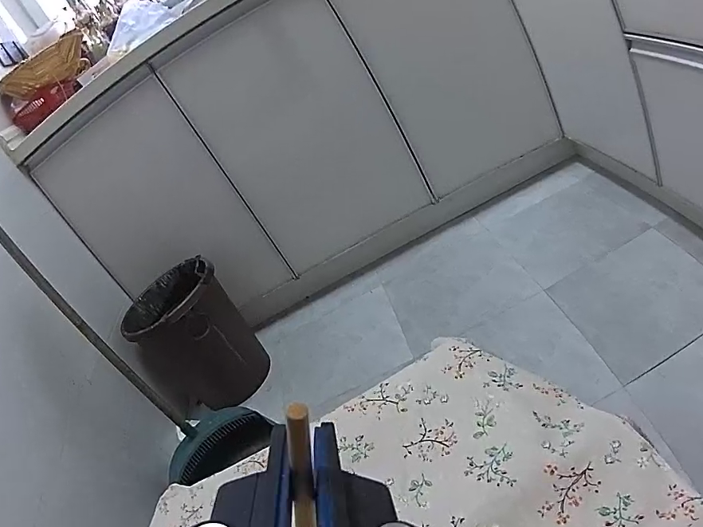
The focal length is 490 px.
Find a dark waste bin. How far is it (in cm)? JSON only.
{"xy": [194, 337], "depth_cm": 104.0}
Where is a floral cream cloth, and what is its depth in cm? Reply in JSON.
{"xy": [487, 456], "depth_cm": 41.8}
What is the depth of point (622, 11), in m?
0.579
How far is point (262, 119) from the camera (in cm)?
104.7
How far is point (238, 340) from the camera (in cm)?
112.9
